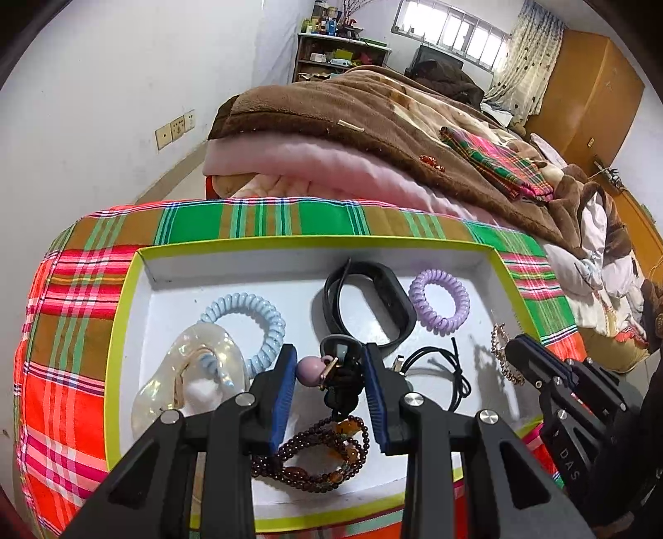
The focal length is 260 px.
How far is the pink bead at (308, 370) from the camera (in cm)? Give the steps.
Actual size ≈ 1.5 cm
Endpoints: (304, 385), (314, 355)
Size in pixels = √((314 - 304)² + (385 - 355)²) = 32 px
Depth = focal length × actual size / size in pixels = 260 × 1.5 / 32 = 12.2 cm
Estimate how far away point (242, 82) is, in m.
1.046
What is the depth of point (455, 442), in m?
0.063
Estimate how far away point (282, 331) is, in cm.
14.4
